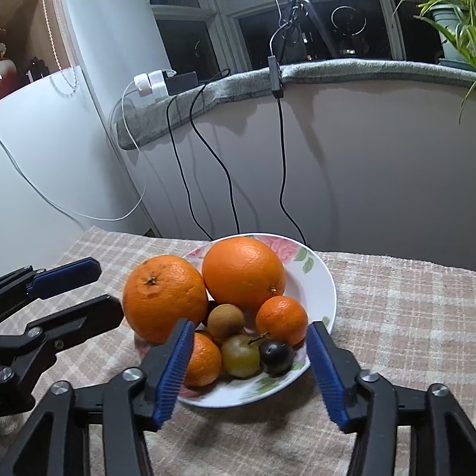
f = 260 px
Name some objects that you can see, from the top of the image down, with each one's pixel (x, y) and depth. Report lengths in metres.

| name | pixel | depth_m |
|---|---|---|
| large orange | [244, 272] | 0.186 |
| white floral plate | [309, 281] | 0.216 |
| large orange | [163, 290] | 0.178 |
| large orange | [283, 319] | 0.165 |
| dark purple grape | [276, 357] | 0.151 |
| green grape | [241, 358] | 0.165 |
| large orange | [204, 367] | 0.156 |

